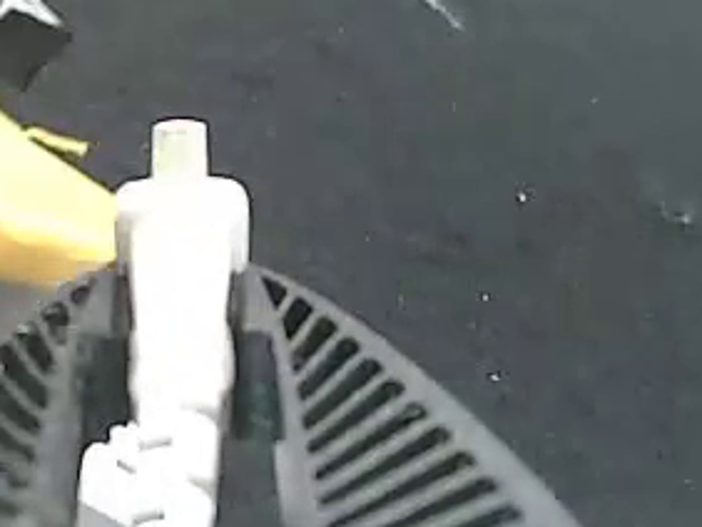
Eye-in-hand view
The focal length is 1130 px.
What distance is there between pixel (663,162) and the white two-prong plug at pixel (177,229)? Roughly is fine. 25 cm
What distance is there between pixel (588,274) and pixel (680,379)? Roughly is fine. 3 cm
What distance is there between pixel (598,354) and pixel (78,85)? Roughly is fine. 14 cm
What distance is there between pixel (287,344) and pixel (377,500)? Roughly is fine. 2 cm
